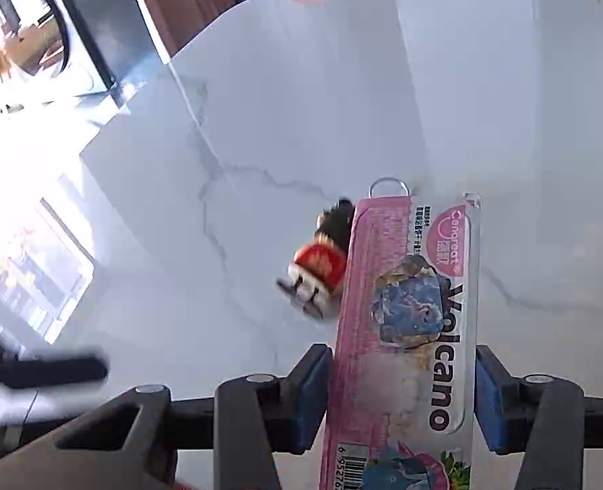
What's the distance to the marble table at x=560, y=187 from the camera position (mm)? From the lens, the marble table at x=560, y=187 is about 268 mm away.
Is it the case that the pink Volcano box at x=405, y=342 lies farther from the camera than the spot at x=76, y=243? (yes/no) no
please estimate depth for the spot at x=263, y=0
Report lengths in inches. The estimated depth of the spot at x=263, y=0 from the camera is 24.8 in.
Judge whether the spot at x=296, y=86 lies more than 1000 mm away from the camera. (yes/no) no
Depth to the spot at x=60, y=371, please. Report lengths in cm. The depth of the spot at x=60, y=371 is 22.3 cm.
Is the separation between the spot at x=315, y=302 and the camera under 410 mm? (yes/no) yes
